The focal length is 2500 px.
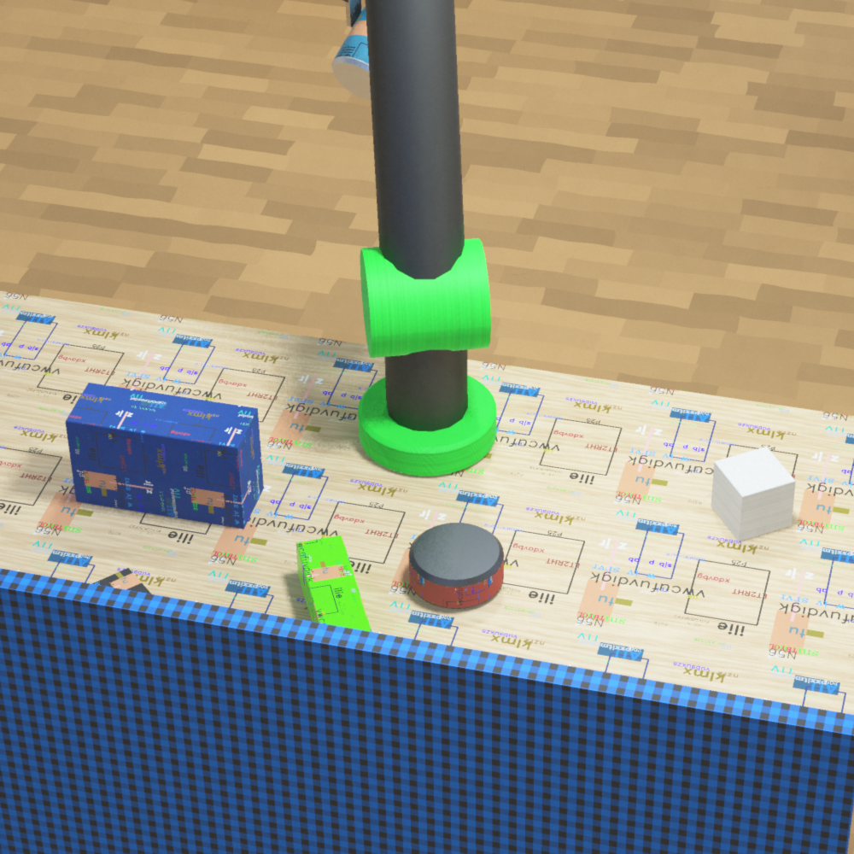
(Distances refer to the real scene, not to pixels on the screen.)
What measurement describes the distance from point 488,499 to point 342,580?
205 mm

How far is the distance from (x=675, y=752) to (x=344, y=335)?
1981 mm

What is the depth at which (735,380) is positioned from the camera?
141.49 inches

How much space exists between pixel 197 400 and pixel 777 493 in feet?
1.762

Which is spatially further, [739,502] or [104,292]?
[104,292]

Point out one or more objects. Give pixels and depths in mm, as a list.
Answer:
- box (166, 454): 2280 mm

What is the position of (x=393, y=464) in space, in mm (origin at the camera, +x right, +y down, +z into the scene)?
(-32, 35, 2365)

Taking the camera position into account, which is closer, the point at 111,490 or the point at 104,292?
the point at 111,490

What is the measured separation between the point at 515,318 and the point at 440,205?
1.482 metres

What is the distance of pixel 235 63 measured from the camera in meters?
4.314

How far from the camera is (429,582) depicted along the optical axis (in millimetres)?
2208

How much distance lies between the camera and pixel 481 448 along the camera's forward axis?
7.786ft

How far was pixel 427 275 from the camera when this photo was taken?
226.6 centimetres

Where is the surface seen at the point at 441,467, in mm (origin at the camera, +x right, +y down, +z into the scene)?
(13, 38, 2358)

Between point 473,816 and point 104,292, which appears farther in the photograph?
point 104,292

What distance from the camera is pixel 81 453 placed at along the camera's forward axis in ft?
7.568

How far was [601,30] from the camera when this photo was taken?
172.50 inches

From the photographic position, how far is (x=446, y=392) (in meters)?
2.342
